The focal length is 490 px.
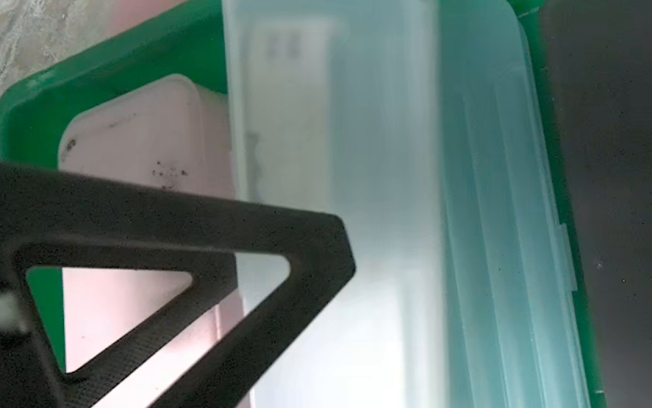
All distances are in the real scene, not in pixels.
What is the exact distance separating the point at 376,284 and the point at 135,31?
16.1 cm

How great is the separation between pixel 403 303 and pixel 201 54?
0.148 m

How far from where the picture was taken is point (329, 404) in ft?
0.551

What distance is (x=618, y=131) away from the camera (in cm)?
15.1

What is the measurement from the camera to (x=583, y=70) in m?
0.161

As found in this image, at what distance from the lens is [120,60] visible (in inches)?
10.22

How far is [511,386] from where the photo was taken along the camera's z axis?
16.9 centimetres

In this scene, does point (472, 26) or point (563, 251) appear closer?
point (563, 251)

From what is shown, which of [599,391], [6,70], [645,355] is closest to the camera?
[645,355]

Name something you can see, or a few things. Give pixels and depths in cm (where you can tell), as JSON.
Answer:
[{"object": "clear pencil case", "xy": [384, 272]}, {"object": "translucent blue case", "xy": [516, 296], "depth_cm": 17.3}, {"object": "pink pencil case", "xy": [134, 137], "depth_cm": 24.6}]

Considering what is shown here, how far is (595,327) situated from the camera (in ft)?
0.477

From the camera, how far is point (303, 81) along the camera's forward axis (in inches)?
7.11

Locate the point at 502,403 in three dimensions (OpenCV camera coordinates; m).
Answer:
(0.064, 0.069, 0.169)

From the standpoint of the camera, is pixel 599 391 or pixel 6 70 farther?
pixel 6 70

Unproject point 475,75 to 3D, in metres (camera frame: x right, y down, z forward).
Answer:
(0.060, -0.048, 0.194)

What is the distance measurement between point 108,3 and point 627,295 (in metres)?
0.324

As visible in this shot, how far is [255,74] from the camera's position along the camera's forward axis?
18.9 centimetres
